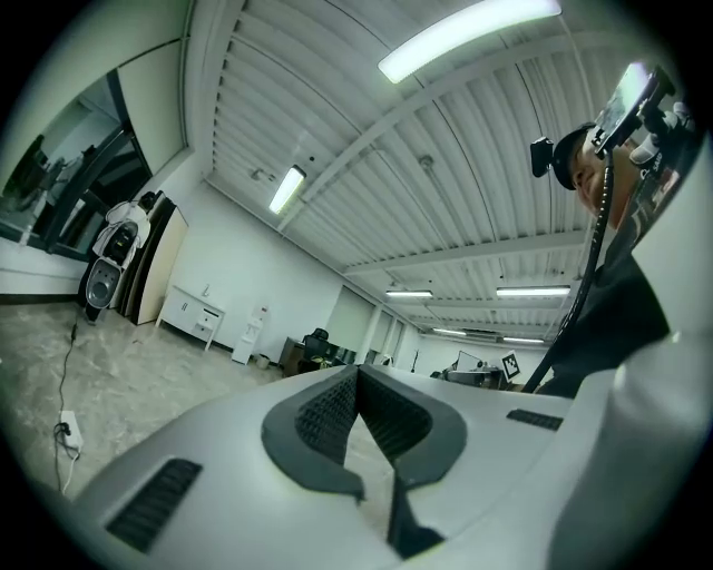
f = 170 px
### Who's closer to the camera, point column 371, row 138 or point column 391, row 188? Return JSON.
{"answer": "point column 371, row 138"}

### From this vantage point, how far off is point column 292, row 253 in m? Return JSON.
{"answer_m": 3.91}

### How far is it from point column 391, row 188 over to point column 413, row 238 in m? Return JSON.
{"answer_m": 0.96}

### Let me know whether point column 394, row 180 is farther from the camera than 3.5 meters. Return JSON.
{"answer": false}

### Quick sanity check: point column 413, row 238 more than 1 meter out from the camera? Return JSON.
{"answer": true}

